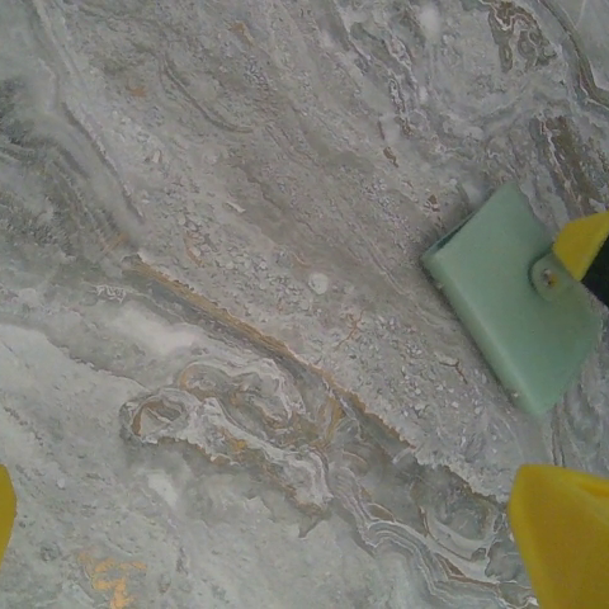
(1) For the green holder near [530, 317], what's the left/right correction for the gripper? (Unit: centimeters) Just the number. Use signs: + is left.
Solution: -14.7
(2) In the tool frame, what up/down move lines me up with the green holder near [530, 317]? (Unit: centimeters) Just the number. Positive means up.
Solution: -5.0
